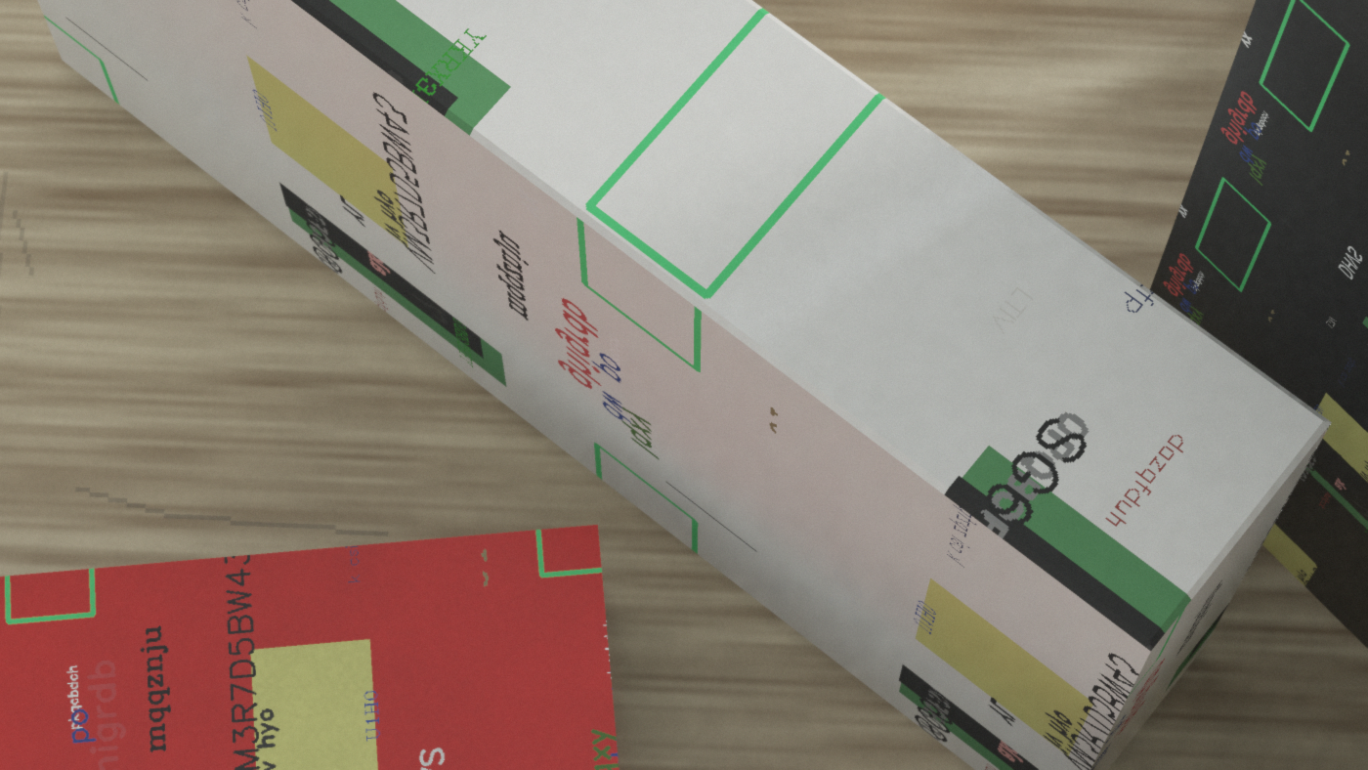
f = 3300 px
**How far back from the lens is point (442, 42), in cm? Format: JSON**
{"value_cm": 40}

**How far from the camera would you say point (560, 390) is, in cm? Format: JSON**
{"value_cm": 46}

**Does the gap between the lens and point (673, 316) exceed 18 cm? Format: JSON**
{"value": true}

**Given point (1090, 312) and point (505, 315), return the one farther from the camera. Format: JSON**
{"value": "point (505, 315)"}

